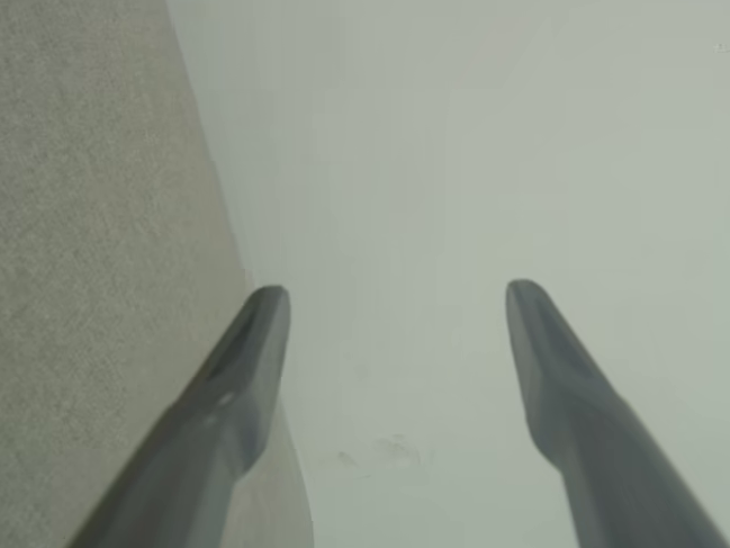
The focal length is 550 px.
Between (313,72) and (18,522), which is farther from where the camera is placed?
(313,72)

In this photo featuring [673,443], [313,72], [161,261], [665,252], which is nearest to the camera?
[161,261]

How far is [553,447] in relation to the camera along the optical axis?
0.261 feet

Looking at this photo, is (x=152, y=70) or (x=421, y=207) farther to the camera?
(x=421, y=207)

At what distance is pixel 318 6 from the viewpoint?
0.529m

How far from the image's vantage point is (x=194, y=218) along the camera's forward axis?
0.356 m

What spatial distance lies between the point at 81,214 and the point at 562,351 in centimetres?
22.4

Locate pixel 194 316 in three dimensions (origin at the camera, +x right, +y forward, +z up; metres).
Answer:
(-0.103, 0.347, -0.026)

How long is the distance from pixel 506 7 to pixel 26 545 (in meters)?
0.540

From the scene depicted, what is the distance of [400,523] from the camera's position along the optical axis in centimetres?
104.8

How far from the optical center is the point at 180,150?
342 mm

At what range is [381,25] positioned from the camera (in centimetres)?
53.5

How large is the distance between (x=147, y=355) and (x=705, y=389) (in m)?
0.809

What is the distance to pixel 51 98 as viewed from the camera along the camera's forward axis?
0.229m

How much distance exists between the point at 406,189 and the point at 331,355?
28.4 centimetres

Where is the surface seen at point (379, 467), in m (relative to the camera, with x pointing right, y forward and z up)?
(0.026, 0.950, -0.331)

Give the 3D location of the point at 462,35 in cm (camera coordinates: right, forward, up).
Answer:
(9.7, 53.5, 23.9)

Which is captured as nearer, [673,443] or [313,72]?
[313,72]

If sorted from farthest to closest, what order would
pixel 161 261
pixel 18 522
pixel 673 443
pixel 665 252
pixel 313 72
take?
pixel 673 443
pixel 665 252
pixel 313 72
pixel 161 261
pixel 18 522

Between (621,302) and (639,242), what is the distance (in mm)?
95

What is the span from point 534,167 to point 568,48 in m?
0.133

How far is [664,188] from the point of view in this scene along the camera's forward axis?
2.016 feet

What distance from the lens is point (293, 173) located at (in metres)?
0.635
